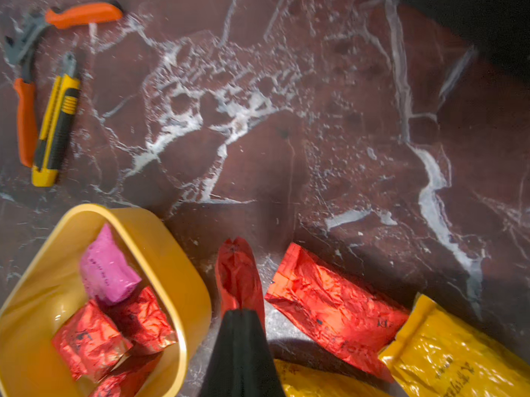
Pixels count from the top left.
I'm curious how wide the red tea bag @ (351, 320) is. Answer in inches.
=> approx. 2.0 in
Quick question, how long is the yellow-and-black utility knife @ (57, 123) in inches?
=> approx. 6.0 in
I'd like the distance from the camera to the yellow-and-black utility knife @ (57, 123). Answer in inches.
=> approx. 11.8 in
